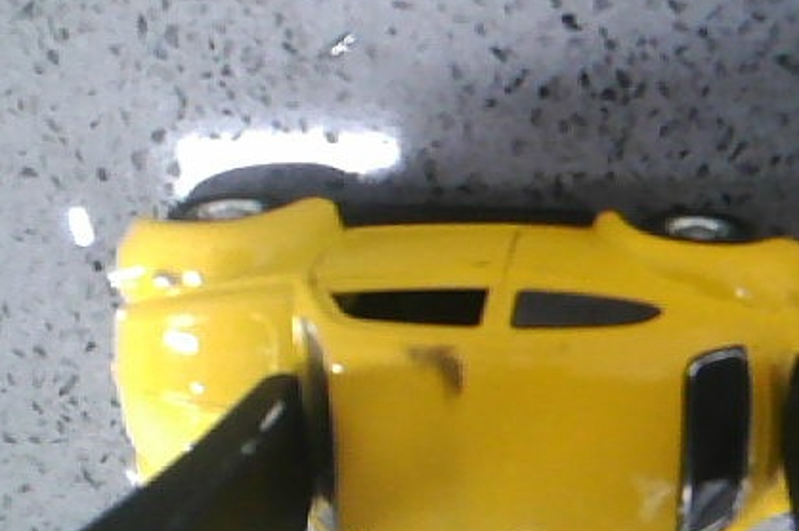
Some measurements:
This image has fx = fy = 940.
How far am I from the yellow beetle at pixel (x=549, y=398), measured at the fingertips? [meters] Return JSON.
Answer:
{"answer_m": 0.01}
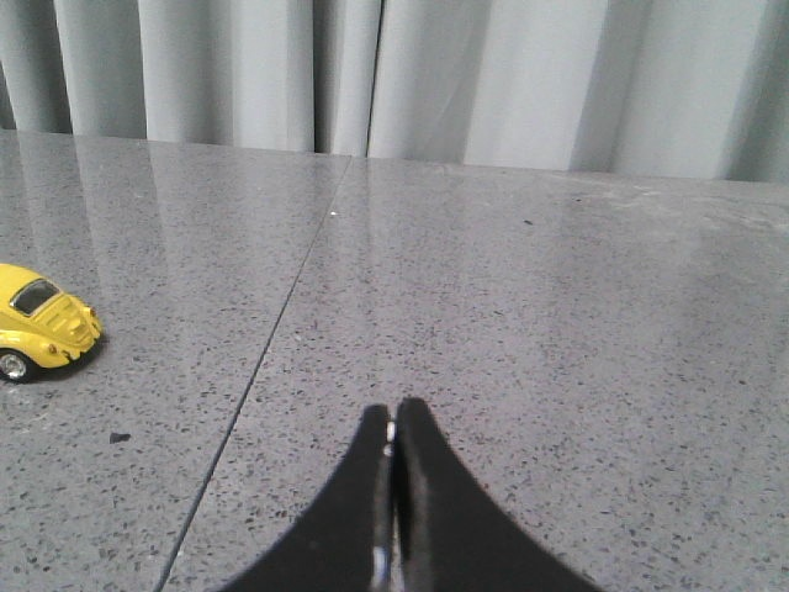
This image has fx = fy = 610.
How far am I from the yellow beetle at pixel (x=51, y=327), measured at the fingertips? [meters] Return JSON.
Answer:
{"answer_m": 0.21}
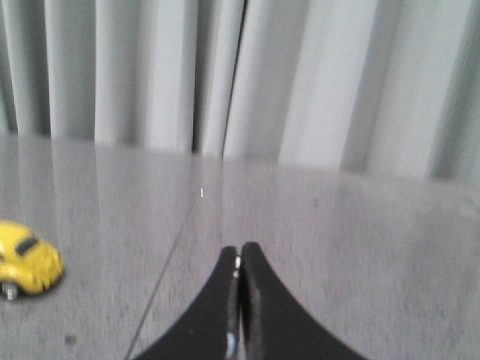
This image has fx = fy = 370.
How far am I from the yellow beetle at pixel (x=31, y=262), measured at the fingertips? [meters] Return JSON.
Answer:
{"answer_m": 0.23}
